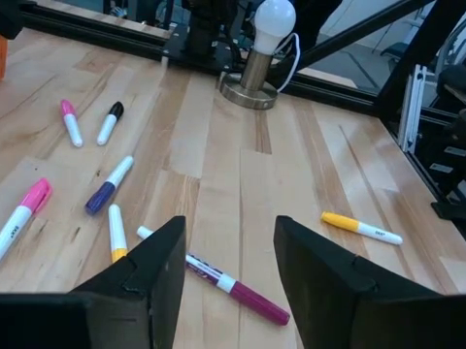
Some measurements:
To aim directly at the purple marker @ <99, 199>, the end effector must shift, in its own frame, down.
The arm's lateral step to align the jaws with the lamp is 6 centimetres to the right.
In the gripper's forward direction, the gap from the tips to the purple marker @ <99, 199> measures 15 centimetres.
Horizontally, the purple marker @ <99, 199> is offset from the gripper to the left.
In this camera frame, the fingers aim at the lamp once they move up.
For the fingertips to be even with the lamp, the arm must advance 43 centimetres.
